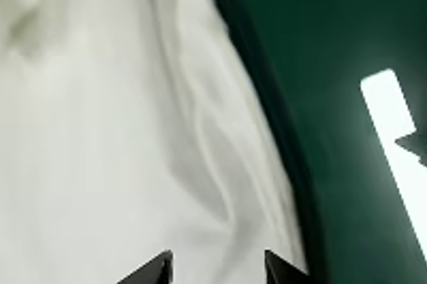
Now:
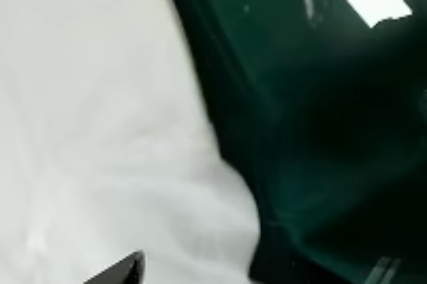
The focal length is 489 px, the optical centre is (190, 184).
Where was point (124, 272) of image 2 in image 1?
on the gripper
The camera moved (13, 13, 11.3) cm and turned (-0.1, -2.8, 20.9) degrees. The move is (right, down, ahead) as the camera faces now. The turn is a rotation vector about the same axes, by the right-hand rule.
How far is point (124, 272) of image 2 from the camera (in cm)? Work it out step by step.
Match in image 1: it moves with the camera, so can't triangulate
Depth by eye ≈ 14.6 cm
